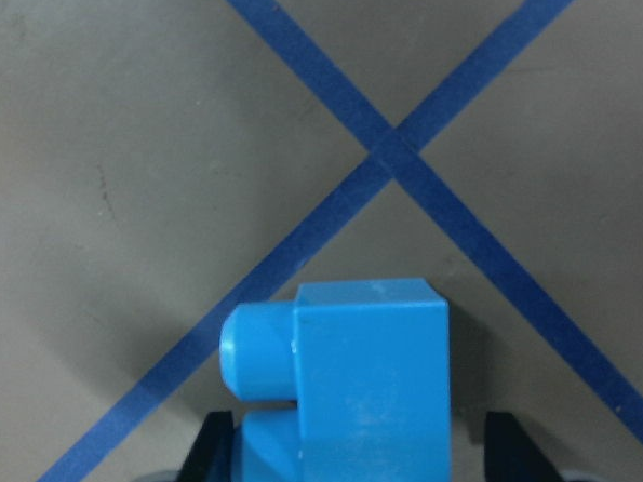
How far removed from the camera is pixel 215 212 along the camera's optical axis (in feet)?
0.494

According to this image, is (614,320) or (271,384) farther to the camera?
(614,320)

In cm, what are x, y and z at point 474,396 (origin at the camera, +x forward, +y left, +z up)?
(15.7, -4.8, -4.9)

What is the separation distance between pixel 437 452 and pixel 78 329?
111 mm

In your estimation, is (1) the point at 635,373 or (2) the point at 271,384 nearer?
(2) the point at 271,384

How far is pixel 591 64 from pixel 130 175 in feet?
0.456

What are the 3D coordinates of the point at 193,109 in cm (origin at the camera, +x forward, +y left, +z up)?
(14.7, 3.7, 3.8)

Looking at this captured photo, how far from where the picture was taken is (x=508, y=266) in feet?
0.499

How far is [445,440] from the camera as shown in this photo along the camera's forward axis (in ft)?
0.407

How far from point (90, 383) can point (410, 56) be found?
13.9 cm

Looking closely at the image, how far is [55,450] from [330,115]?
0.136m

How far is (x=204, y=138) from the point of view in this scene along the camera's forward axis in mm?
148

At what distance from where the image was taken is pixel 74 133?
0.148m

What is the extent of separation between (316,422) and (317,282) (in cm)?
4.3

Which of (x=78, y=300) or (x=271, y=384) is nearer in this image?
(x=271, y=384)

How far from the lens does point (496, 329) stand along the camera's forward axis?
15.4 centimetres

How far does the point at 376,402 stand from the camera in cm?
12.4

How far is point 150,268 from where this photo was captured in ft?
0.501

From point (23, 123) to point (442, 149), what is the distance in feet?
0.405

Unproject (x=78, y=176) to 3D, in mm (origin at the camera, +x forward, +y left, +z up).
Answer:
(150, 72, 19)

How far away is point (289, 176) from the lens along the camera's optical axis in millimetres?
149
